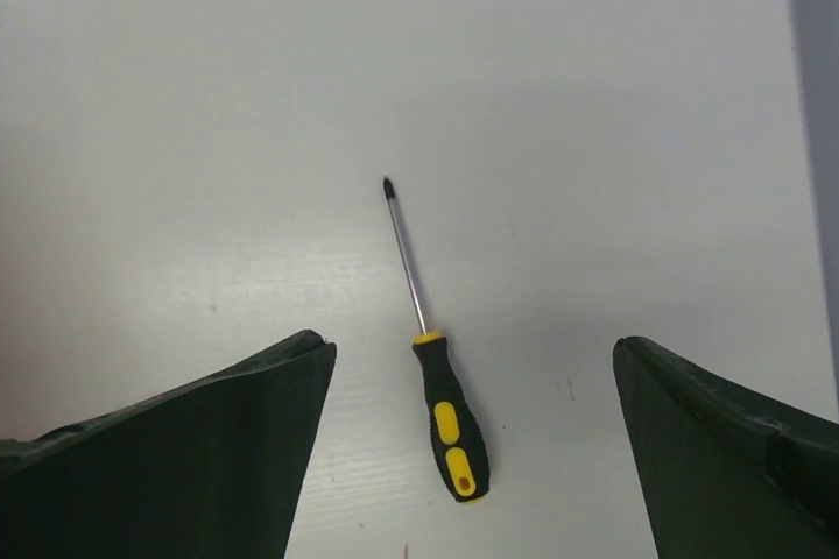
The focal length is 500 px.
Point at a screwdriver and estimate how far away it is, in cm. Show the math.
Location: (460, 460)
Edges: (385, 177), (473, 501)
Size in pixels = √((473 - 385)² + (501 - 177)²) = 336 px
Actual size ≈ 20.0 cm
Depth = focal length · actual size / size in pixels = 500 · 20.0 / 336 = 29.8 cm
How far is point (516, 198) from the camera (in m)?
0.33
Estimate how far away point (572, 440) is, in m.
0.33
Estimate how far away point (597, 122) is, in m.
0.33
